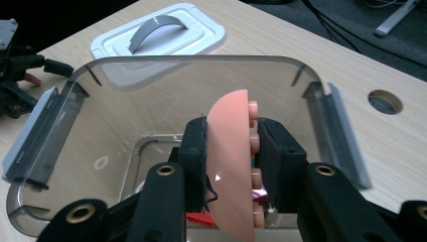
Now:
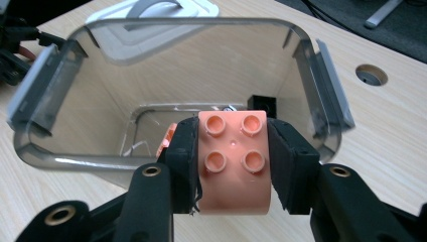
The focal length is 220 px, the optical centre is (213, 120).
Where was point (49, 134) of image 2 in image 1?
[46, 187]
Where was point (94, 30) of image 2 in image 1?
[95, 68]
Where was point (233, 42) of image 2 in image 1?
[239, 78]
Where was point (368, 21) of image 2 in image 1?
[377, 29]
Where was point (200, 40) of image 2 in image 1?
[205, 76]
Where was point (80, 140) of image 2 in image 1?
[79, 184]
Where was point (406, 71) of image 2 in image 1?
[423, 97]
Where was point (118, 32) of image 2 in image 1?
[120, 69]
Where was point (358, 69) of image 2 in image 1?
[370, 94]
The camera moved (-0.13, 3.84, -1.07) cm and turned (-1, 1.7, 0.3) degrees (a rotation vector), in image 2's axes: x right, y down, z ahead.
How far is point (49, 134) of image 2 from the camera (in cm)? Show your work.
Match in image 1: (46, 187)
Lens distortion: small
Without the rotation = (46, 187) rotated by (1, -1.7, -0.3) degrees = (37, 185)
Shift in y = 185 - 134 = 51 px
Pixels from centre = 185 - 120 = 65 px
Depth = (focal length * move down - pixels from centre * move ahead) / shift = (220 * 3.84 - 65 * (-1.07)) / 51 = (844.8 - (-69.55)) / 51 = 914.35 / 51 = 17.9 cm
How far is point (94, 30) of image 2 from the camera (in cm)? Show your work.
Match in image 1: (95, 68)
Lens distortion: small
Without the rotation = (95, 68) rotated by (1, -1.7, -0.3) degrees = (86, 64)
Shift in y = 64 - 30 = 34 px
Pixels from centre = 64 - 120 = -56 px
Depth = (focal length * move down - pixels from centre * move ahead) / shift = (220 * 3.84 - (-56) * (-1.07)) / 34 = (844.8 - 59.92) / 34 = 784.88 / 34 = 23.1 cm
